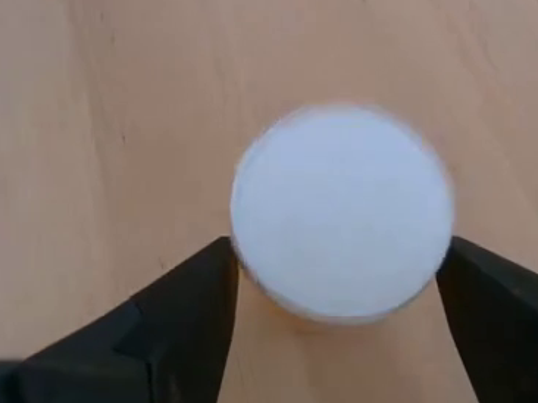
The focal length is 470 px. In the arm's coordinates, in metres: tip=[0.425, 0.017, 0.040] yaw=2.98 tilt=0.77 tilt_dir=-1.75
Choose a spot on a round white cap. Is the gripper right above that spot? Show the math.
Round white cap: at (341, 209)
Spot straight below the gripper: (348, 257)
Gap right in the image ≈ -0.003 m
Gap up in the image ≈ 0.007 m
Image right, in the arm's axes = (cos(yaw), sin(yaw)) = (cos(2.98), sin(2.98)) = (-0.987, 0.161)
Image up, in the arm's axes = (-sin(yaw), cos(yaw)) = (-0.161, -0.987)
Move = gap right * image right + gap up * image up = -0.003 * (-0.987, 0.161) + 0.007 * (-0.161, -0.987) = (0.002, -0.007) m
Goal = tip + move = (0.425, 0.017) + (0.002, -0.007) = (0.427, 0.010) m
Length of the move = sqrt(0.002^2 + (-0.007)^2) = 0.007 m
Lined up (within 0.02 m)? 0.007 < 0.02, so yes
